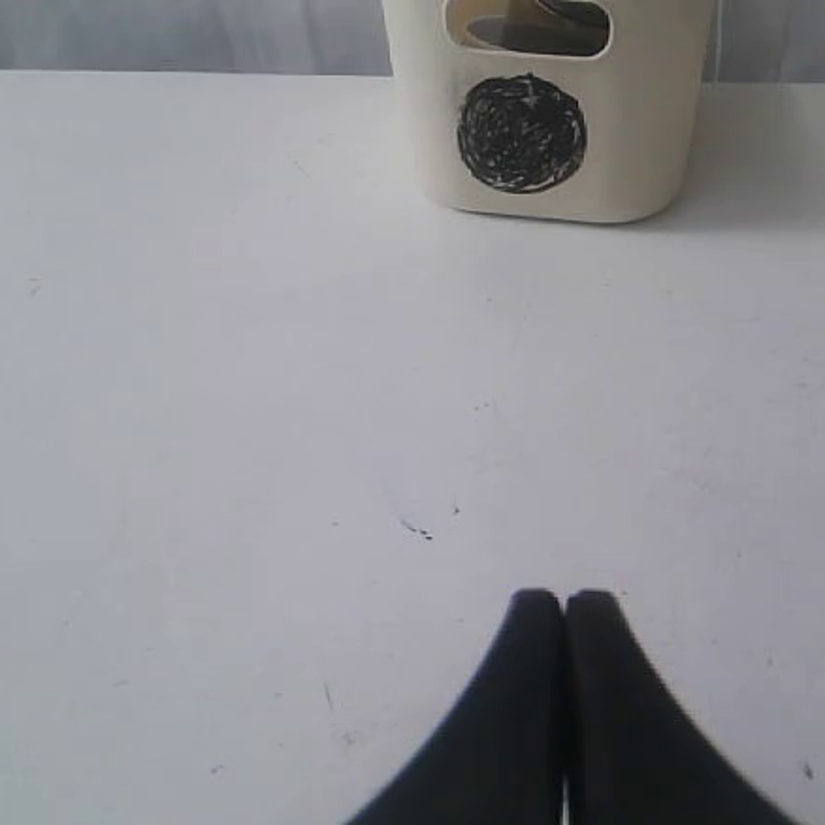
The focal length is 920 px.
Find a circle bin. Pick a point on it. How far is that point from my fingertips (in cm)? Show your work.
Where the fingertips would meet: pixel (563, 657), depth ≈ 12.0 cm
Circle bin: pixel (550, 108), depth ≈ 45.2 cm
Forward = object depth − fingertip depth = 45.2 − 12.0 = 33.2 cm
Right of the fingertips ≈ -0.1 cm
Down from the fingertips ≈ -17.9 cm
Total distance = √(forward² + right² + down²) = √(33.2² + (-0.1)² + (-17.9)²) = 37.7 cm
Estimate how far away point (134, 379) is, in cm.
39.5
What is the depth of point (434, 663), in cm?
28.4
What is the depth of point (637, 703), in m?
0.09
